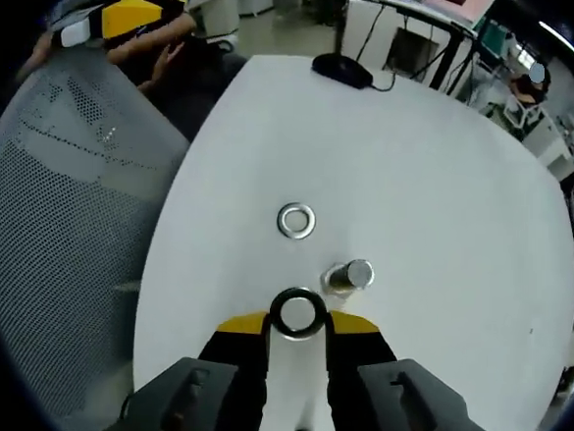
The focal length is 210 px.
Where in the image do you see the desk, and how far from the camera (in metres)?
(436, 163), 0.226 metres

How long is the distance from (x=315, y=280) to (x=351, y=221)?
0.07 metres

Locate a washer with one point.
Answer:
(297, 313)

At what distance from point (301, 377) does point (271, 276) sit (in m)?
0.10

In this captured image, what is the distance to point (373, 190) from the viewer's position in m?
0.21

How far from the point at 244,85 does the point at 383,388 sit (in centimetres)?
37.9

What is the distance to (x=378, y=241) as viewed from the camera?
0.19m

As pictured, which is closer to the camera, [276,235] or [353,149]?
[276,235]

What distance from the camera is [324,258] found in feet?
0.61

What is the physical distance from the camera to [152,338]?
0.15m

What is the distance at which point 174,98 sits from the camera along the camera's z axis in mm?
573

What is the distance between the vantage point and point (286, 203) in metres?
0.21

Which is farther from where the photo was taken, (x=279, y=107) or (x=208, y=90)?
(x=208, y=90)

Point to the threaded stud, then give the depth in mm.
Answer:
(347, 277), 114 mm

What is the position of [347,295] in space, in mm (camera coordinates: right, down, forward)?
(54, 70, 169)

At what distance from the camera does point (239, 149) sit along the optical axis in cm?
23.6

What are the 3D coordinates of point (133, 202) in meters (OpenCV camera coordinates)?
(-0.180, -0.016, 0.196)

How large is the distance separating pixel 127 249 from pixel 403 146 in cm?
37.3

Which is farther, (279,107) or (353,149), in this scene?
(279,107)

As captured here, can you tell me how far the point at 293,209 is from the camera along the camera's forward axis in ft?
0.67
